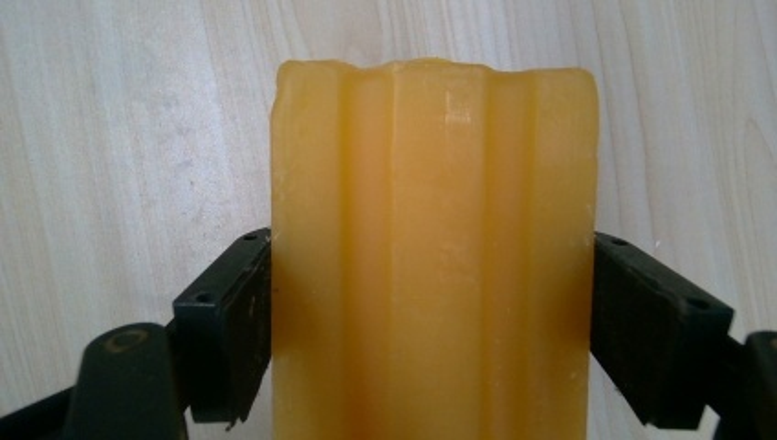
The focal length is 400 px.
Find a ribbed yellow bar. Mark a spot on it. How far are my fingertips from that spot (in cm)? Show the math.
Where the fingertips would meet: pixel (419, 243), depth ≈ 11.2 cm
Ribbed yellow bar: pixel (431, 228), depth ≈ 7.6 cm
Ahead = object depth - fingertip depth = 7.6 - 11.2 = -3.6 cm
Right of the fingertips ≈ 0.0 cm
Down from the fingertips ≈ -0.5 cm
Total distance = √(ahead² + right² + down²) = √((-3.6)² + 0.0² + (-0.5)²) = 3.6 cm
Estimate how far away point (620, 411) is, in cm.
18.1
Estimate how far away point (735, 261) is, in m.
0.18
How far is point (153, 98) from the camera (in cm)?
17.0
